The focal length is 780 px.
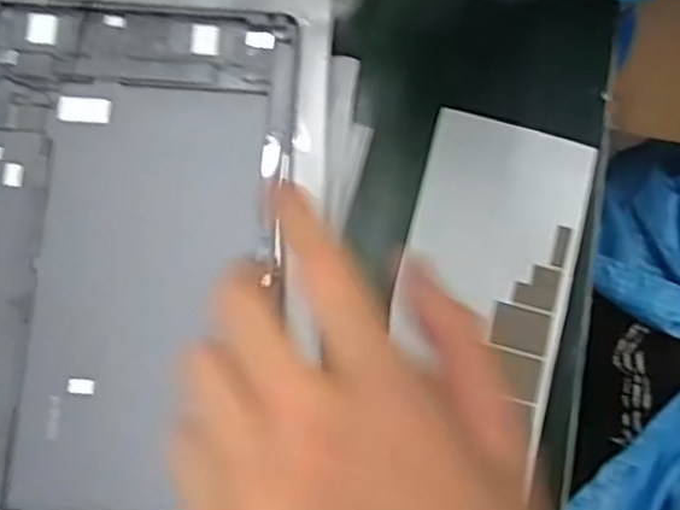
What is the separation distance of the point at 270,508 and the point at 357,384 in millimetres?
35

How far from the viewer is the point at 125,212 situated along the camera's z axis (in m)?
0.33

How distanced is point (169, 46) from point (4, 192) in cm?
9.5

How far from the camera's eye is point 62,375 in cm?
32.0

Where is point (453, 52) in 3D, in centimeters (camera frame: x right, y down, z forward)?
(5.8, -10.4, 39.6)

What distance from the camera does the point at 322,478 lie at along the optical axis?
0.19 metres

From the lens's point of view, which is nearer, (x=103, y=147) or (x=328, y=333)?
(x=328, y=333)

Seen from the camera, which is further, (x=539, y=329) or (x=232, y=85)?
(x=539, y=329)

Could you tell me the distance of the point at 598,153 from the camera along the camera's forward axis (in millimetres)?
400

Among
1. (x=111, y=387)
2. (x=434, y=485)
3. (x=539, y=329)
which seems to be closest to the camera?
(x=434, y=485)

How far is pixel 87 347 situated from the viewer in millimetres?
323

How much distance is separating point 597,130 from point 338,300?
24.8 centimetres

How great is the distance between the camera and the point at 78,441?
315 millimetres

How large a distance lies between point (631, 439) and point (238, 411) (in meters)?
0.39

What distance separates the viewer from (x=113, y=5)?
13.31 inches

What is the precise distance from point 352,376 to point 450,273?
0.20m

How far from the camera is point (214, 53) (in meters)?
0.34

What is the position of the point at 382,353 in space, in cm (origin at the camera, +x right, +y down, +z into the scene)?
(1.0, 2.4, 19.8)

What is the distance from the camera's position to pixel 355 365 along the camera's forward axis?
0.20m

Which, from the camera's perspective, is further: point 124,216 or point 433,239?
point 433,239

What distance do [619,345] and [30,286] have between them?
37.1 centimetres

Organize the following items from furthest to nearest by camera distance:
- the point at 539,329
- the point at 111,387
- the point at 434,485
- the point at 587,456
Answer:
the point at 587,456 → the point at 539,329 → the point at 111,387 → the point at 434,485

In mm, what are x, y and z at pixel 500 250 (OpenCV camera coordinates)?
(79, -3, 392)
